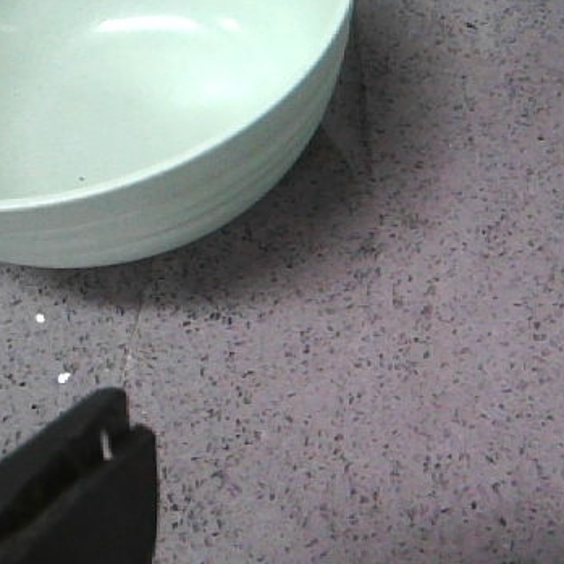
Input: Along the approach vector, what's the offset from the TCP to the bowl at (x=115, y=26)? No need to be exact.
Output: Something like 26 centimetres.
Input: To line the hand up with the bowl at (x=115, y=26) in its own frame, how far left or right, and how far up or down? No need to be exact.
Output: The sideways and vertical offset from the gripper's axis to the bowl at (x=115, y=26) is 13 centimetres to the left and 3 centimetres up.
